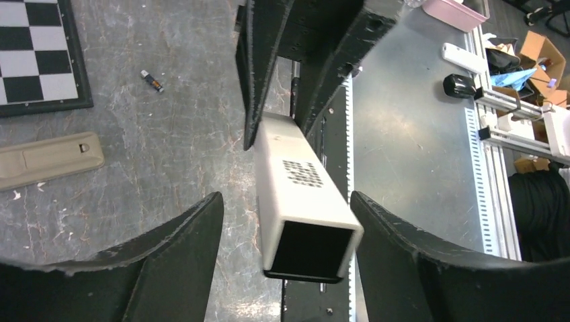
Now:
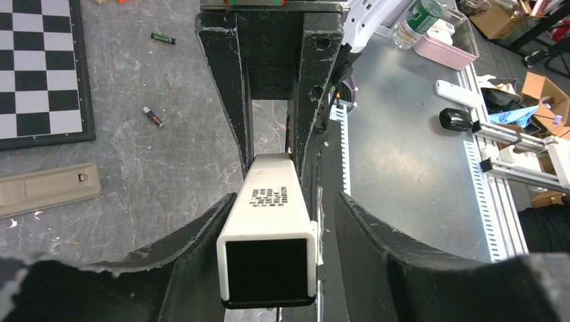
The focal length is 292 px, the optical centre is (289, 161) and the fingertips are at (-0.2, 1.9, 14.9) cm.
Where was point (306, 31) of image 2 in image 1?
[365, 9]
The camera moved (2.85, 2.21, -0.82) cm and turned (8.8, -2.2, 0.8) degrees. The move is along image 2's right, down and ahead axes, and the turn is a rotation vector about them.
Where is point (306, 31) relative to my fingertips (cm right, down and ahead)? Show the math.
Match in image 1: (365, 9)
Lens distortion: small
Corrected for the turn = (365, 9) rotated by (-8.8, 2.2, -0.8) degrees = (370, 60)
Disparity in x = 370 - 306 = 64 px
Pixels from centre = 370 - 289 = 81 px
Depth = (focal length * move right - pixels from centre * move ahead) / disparity = (292 * 2.85 - 81 * (-0.82)) / 64 = (832.2 - (-66.42)) / 64 = 898.62 / 64 = 14.0 cm
Right of the camera = (x - centre x) * depth / focal length = (306 - 289) * 14.0 / 292 = 0.8 cm
Down from the camera = (y - centre y) * depth / focal length = (31 - 161) * 14.0 / 292 = -6.2 cm
Offset = (right, down, depth) - fingertips = (0.8, -6.2, 14.0) - (-0.2, 1.9, 14.9) = (1.0, -8.1, -0.9) cm
Between the fingers? no
